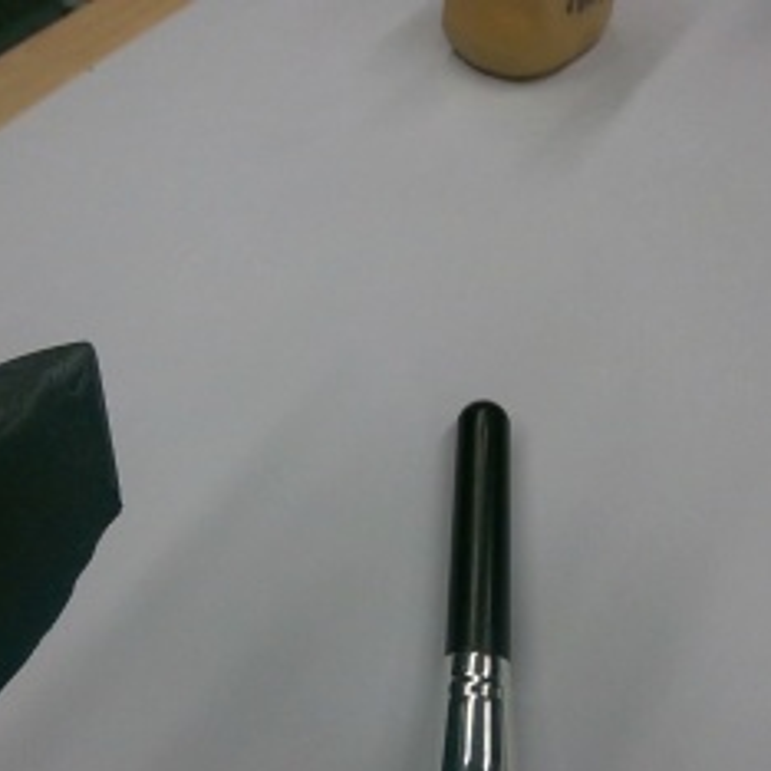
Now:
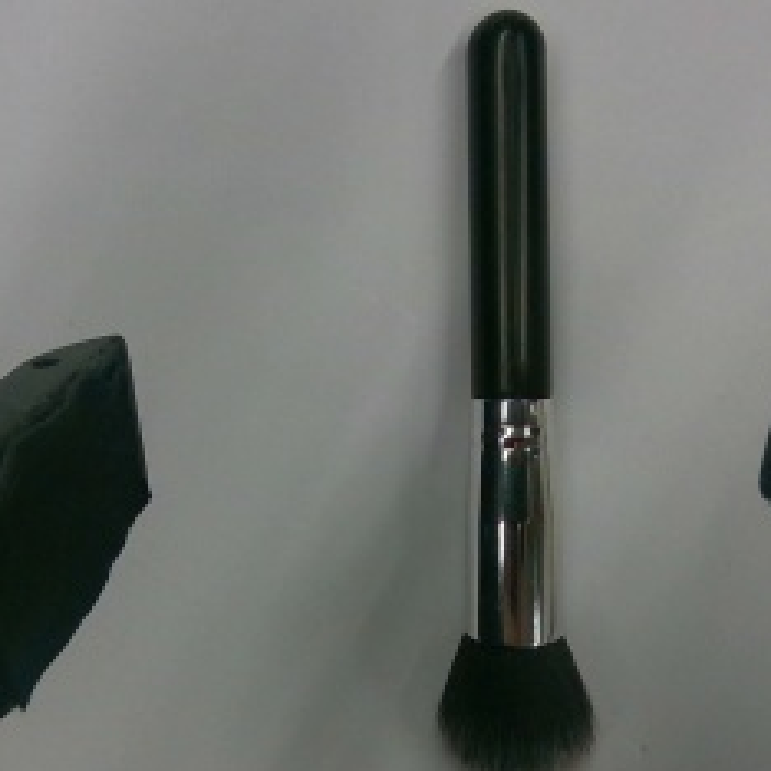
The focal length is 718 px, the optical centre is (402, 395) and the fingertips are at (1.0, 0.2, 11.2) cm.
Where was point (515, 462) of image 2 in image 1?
[478, 706]
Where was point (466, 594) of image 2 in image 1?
out of view
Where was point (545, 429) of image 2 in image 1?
[505, 686]
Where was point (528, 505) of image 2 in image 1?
[488, 746]
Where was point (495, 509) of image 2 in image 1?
[458, 748]
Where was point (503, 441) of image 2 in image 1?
[468, 688]
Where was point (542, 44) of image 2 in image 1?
[507, 421]
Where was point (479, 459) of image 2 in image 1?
[446, 706]
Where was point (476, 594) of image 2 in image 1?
out of view
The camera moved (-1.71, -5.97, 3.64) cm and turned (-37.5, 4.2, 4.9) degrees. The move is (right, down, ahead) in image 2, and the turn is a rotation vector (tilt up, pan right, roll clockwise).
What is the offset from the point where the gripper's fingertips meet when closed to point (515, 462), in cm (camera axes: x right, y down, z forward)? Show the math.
In image 1: (478, 706)
Lens distortion: small
Without the rotation = (478, 706) rotated by (37.5, -4.2, -4.9) degrees = (425, 210)
Shift in y = 210 - 462 = -252 px
Pixels from centre = 210 - 395 = -185 px
Depth = (focal length × move down - pixels from centre × move ahead) / shift = (718 × (-5.97) - (-185) × 3.64) / (-252) = (-4286.46 - (-673.4)) / (-252) = -3613.06 / (-252) = 14.3 cm
Right of the camera = (x - centre x) × depth / focal length = (515 - 402) × 14.3 / 718 = 2.3 cm
Down from the camera = (y - centre y) × depth / focal length = (462 - 395) × 14.3 / 718 = 1.3 cm
Offset = (right, down, depth) - fingertips = (2.3, 1.3, 14.3) - (1.0, 0.2, 11.2) = (1.3, 1.1, 3.1) cm
Between the fingers? no
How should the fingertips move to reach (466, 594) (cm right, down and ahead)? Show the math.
In image 1: out of view, so can't triangulate
Depth by eye ≈ 15.1 cm
Right of the camera = (x - centre x) × depth / focal length = (466 - 402) × 15.1 / 718 = 1.3 cm
Down from the camera = (y - centre y) × depth / focal length = (594 - 395) × 15.1 / 718 = 4.2 cm
Offset = (right, down, depth) - fingertips = (1.3, 4.2, 15.1) - (1.0, 0.2, 11.2) = (0.3, 4.0, 3.9) cm
Between the fingers? no
